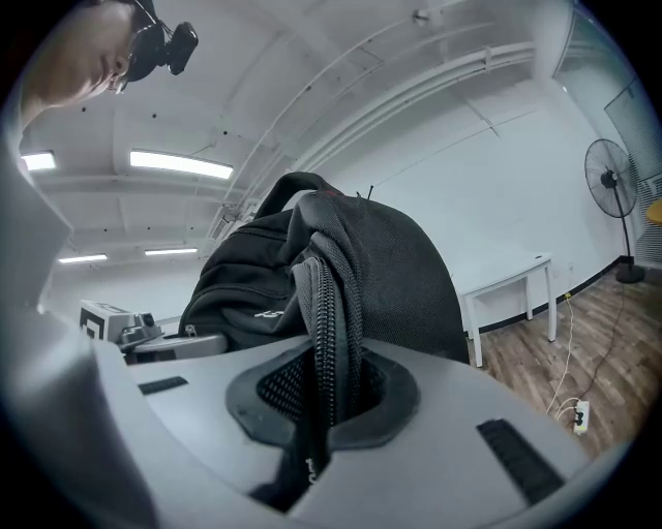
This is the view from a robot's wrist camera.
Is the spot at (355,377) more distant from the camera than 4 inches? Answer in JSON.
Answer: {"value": false}
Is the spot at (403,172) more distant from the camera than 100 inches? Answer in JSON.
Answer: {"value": false}
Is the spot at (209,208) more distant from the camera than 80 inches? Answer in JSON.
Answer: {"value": true}
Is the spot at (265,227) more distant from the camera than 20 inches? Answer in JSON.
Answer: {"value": false}
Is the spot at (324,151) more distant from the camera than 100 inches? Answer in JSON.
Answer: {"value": false}
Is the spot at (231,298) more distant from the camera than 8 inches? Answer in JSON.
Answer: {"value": false}
